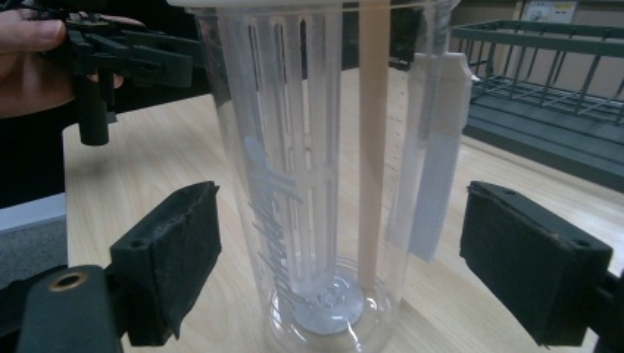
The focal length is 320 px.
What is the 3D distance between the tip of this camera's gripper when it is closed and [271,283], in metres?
0.05

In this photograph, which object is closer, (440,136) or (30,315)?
(30,315)

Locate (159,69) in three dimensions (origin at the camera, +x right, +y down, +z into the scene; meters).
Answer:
(-0.112, -0.080, 0.235)

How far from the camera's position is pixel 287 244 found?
118 millimetres

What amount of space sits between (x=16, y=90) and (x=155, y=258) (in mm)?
293

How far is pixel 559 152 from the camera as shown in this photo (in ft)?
0.90

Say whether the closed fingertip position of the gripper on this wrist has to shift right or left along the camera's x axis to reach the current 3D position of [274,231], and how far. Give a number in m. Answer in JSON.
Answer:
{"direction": "left", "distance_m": 0.022}

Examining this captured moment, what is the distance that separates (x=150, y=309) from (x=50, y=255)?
140.0cm

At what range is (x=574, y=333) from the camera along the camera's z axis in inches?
2.78

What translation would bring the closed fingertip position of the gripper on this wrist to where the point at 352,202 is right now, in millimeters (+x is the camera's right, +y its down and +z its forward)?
(5, 0, -4)

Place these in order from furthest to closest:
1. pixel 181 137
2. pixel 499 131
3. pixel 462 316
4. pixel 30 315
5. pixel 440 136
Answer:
pixel 181 137 → pixel 499 131 → pixel 462 316 → pixel 440 136 → pixel 30 315

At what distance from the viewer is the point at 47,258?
3.625 ft

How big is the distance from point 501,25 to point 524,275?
0.37 m

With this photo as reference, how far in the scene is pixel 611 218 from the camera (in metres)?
0.22

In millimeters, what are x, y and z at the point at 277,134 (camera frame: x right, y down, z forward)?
(-10, -13, 99)

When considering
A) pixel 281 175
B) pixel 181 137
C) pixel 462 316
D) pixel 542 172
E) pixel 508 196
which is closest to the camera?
pixel 508 196

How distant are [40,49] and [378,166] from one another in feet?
0.86

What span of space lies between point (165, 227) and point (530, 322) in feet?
0.28

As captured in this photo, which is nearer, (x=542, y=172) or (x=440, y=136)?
(x=440, y=136)

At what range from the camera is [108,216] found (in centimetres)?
24.7

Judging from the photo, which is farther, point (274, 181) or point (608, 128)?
point (608, 128)

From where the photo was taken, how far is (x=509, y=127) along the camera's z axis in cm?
31.5

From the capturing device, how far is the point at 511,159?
29.6 cm

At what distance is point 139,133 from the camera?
37.9 centimetres

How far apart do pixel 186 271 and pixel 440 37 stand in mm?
94

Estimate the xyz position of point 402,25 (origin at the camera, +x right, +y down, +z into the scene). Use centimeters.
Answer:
(2.4, -4.0, 8.4)

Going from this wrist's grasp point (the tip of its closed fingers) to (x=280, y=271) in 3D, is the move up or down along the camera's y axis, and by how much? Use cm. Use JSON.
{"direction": "down", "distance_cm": 2.9}
